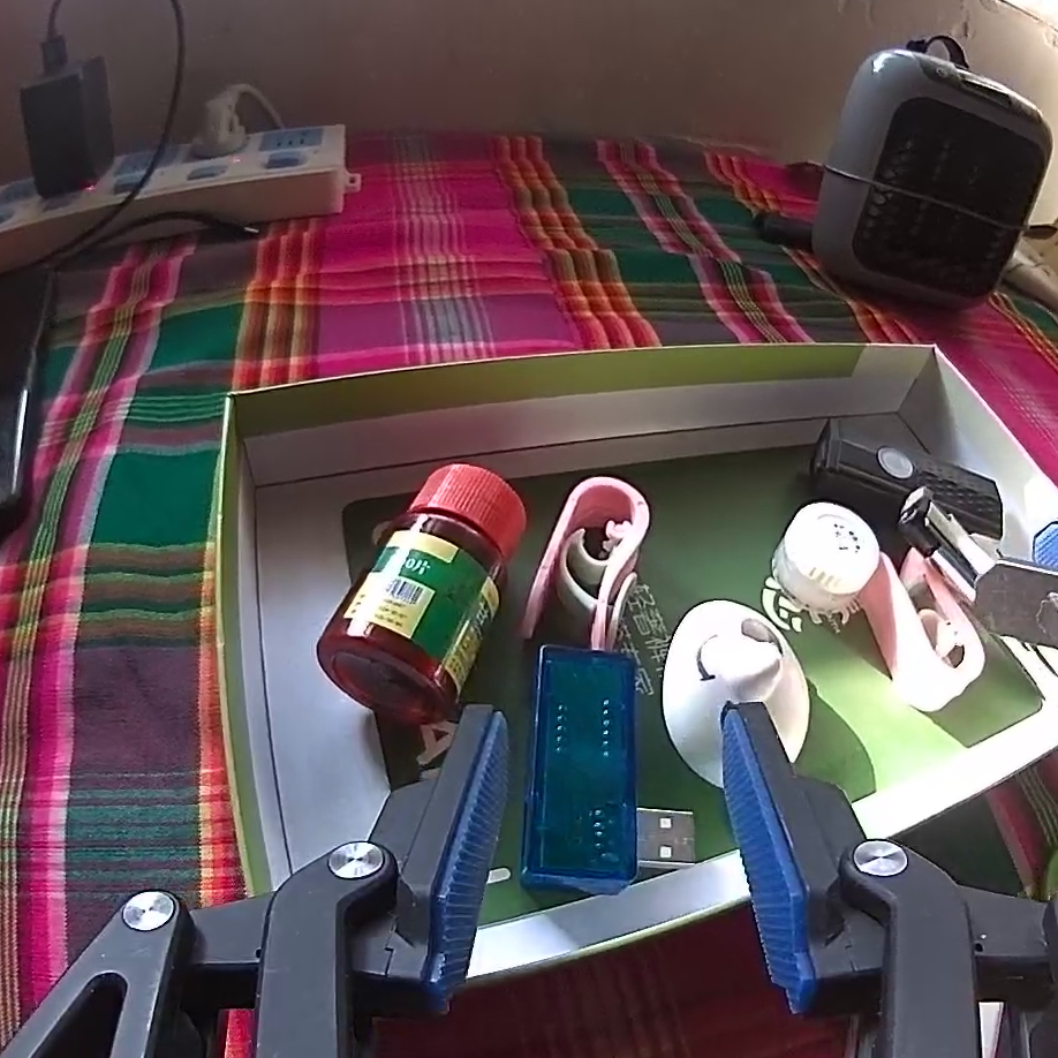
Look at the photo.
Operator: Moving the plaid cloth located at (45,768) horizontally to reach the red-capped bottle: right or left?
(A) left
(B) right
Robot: B
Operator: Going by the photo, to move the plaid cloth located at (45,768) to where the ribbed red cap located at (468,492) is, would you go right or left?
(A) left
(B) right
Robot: B
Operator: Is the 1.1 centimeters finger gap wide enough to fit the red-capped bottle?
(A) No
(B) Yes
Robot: A
